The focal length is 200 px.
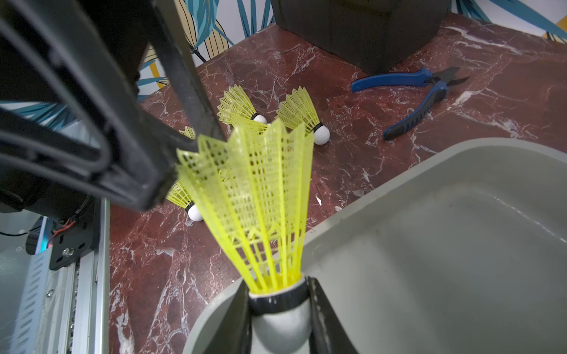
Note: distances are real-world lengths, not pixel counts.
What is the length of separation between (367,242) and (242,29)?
0.62 m

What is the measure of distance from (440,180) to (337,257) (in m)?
0.13

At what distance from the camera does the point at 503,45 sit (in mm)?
305

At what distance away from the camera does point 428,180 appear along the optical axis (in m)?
0.19

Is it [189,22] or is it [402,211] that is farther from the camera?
[189,22]

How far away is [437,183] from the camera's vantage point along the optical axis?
8.08 inches

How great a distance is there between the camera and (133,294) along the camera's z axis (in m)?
0.26

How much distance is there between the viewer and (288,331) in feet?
0.24

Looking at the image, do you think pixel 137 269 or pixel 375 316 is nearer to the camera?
pixel 375 316

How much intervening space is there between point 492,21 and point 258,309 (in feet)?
1.88

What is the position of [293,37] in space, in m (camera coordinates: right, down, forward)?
(0.034, -0.301, 0.469)

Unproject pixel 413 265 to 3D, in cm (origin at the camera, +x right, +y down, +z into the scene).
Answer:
(13.2, 8.3, 19.5)

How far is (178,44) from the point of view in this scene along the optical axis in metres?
0.08

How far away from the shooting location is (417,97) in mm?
297

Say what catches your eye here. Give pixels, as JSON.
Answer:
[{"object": "small neon yellow-green plastic shuttlecock", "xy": [255, 199]}]

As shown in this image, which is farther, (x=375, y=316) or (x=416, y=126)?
(x=416, y=126)

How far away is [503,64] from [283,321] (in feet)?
1.43

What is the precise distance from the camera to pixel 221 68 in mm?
481
